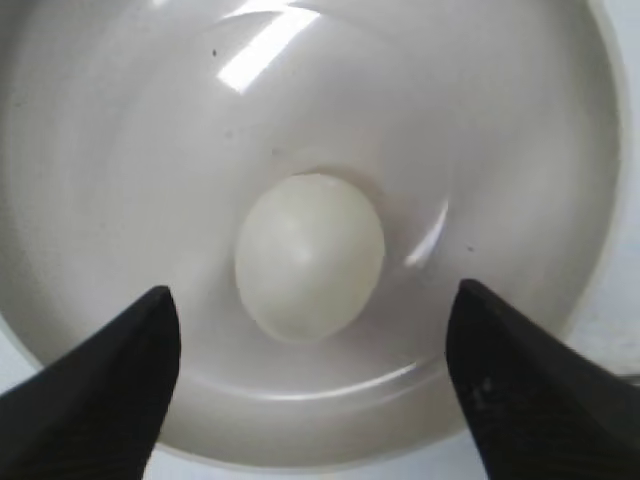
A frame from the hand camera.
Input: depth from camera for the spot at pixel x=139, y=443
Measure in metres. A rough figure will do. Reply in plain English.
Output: From the viewpoint of this photo, the spot at pixel x=139, y=443 is 0.10 metres away.
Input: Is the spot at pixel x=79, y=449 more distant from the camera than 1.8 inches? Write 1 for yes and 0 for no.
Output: 1
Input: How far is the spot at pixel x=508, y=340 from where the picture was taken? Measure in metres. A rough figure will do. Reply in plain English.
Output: Seen from the camera, the spot at pixel x=508, y=340 lies at a depth of 0.09 metres.
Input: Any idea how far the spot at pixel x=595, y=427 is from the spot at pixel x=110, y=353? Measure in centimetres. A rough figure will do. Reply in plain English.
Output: The distance of the spot at pixel x=595, y=427 from the spot at pixel x=110, y=353 is about 8 centimetres.
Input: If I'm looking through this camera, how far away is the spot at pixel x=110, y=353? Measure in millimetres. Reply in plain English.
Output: The depth of the spot at pixel x=110, y=353 is 86 millimetres.
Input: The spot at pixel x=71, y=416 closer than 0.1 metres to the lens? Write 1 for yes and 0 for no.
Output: 1
